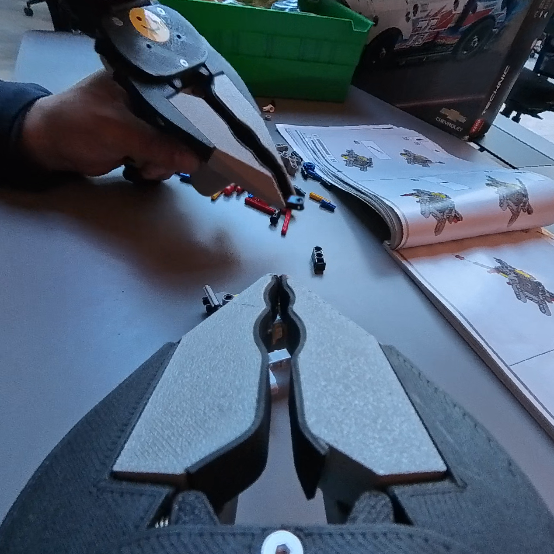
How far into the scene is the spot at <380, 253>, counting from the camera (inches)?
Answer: 12.1 inches
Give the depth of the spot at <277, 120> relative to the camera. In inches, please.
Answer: 19.5 inches
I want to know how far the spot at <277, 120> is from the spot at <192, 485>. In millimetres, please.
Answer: 498 millimetres
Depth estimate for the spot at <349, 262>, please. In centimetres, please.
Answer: 29.2 centimetres
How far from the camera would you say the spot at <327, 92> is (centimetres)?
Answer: 56.9 centimetres
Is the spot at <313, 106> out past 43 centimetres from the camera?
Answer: Yes
